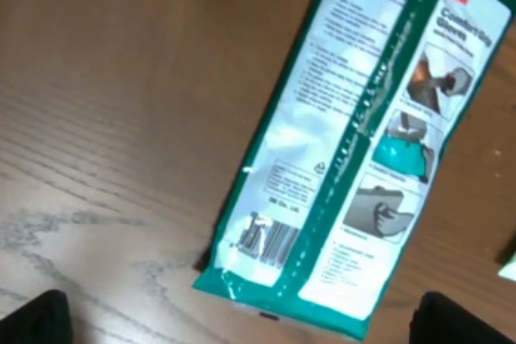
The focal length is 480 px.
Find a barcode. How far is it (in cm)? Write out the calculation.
Position in the image: (269, 237)
Opposite edges: (245, 229), (290, 250)
Size in the image = sqrt((290 - 245)^2 + (250 - 229)^2) = 50 px
True size: about 3.4 cm
Depth = focal length * true size / size in the image = 480 * 3.4 / 50 = 32.6 cm
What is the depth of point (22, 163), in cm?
30.6
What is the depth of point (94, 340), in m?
0.335
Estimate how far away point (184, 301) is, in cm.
34.1
